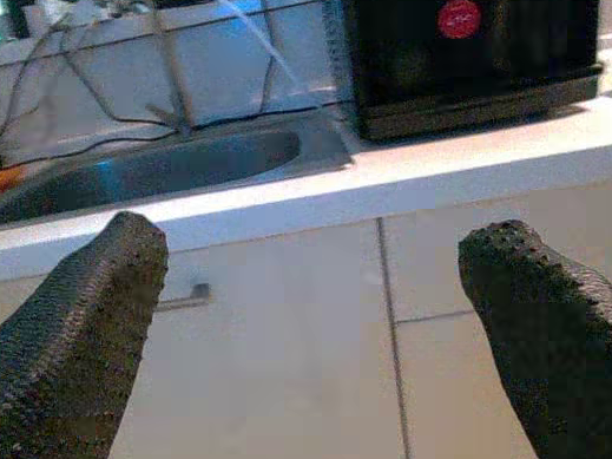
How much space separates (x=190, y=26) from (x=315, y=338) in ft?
2.05

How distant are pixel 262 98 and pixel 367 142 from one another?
0.39m

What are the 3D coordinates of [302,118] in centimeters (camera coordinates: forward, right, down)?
(82.8, -0.7, -19.5)

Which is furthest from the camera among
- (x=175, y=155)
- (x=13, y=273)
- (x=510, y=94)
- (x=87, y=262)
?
(x=175, y=155)

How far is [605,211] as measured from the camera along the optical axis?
46.4 centimetres

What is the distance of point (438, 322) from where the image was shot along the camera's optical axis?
1.673 feet

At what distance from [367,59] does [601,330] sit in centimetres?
51.5

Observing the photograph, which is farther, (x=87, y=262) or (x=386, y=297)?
(x=386, y=297)

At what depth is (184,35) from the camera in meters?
0.85

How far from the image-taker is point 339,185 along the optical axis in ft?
1.48

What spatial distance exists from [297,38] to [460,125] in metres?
0.43

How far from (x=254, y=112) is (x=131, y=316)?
2.870ft

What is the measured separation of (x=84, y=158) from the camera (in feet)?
2.86

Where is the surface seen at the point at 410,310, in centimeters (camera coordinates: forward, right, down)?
(50.3, 10.8, 8.4)

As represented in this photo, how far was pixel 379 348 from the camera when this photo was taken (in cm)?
52.0

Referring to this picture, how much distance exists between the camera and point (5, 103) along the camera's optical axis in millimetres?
888

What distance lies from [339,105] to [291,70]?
0.11 m

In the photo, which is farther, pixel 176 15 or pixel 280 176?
pixel 176 15

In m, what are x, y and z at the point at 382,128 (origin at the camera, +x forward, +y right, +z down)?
(0.547, 0.088, -0.117)

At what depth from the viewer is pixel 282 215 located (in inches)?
17.46

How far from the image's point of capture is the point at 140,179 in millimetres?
830

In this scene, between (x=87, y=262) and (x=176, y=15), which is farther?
(x=176, y=15)

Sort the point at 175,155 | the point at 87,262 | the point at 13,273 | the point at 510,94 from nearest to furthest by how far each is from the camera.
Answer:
the point at 87,262, the point at 13,273, the point at 510,94, the point at 175,155
